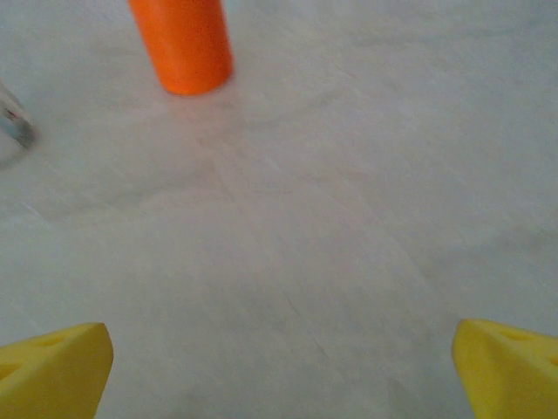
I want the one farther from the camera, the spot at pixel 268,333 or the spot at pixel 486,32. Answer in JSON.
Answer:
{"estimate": "spot at pixel 486,32"}
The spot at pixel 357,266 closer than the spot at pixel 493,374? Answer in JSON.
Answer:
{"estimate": false}
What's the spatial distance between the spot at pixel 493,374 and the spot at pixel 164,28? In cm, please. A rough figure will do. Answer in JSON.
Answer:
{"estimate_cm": 21}
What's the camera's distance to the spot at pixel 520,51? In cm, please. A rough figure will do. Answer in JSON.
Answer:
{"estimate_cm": 23}
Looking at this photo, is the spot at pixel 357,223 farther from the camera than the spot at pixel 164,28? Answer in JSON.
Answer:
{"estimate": false}
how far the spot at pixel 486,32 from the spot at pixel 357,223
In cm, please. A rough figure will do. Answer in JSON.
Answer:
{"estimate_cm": 20}
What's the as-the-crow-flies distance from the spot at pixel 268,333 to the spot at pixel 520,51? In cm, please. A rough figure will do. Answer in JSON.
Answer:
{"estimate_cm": 25}
